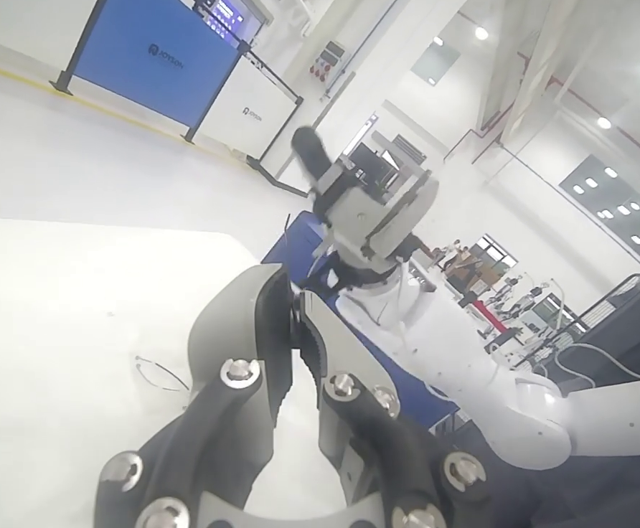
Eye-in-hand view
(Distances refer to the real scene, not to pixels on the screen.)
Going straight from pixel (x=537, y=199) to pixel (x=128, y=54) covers 6.47 m.
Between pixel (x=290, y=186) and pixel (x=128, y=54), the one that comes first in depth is pixel (x=128, y=54).
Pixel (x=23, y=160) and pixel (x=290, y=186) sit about 3.86 m from each other.
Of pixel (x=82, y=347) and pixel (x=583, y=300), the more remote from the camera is pixel (x=583, y=300).
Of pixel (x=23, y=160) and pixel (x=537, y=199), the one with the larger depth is pixel (x=537, y=199).
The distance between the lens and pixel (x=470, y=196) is 6.74 m.
